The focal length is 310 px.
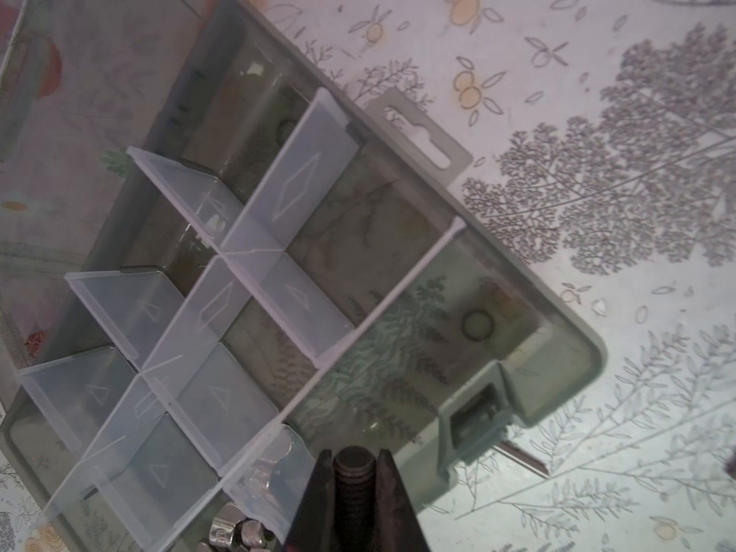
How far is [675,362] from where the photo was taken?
13.5cm

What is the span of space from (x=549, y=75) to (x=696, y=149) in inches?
2.47

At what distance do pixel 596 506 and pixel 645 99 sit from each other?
0.171 m

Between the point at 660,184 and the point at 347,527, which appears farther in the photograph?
the point at 660,184

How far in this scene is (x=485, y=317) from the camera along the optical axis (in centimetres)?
15.4

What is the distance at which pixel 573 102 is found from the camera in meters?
0.137

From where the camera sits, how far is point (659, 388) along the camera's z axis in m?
0.137

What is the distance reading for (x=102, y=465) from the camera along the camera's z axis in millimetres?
167

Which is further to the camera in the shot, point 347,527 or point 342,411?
point 342,411

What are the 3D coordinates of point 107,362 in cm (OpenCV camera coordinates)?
(-18.4, 5.7, 21.1)

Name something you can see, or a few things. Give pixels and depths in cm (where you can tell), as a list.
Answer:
- thin silver screw (522,458): 15.5 cm
- black screw (351,473): 7.9 cm
- box (563,364)
- latch (478,420): 12.5 cm

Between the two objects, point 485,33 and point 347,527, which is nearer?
point 347,527

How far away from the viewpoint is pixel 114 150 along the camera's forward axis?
0.687 feet

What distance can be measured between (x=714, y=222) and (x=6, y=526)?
58.6cm

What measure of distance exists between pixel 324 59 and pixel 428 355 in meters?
0.155

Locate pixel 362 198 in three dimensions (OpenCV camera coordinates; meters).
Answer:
(-0.003, -0.038, 0.165)

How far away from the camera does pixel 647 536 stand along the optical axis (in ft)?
0.469

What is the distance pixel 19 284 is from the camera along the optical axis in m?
0.250
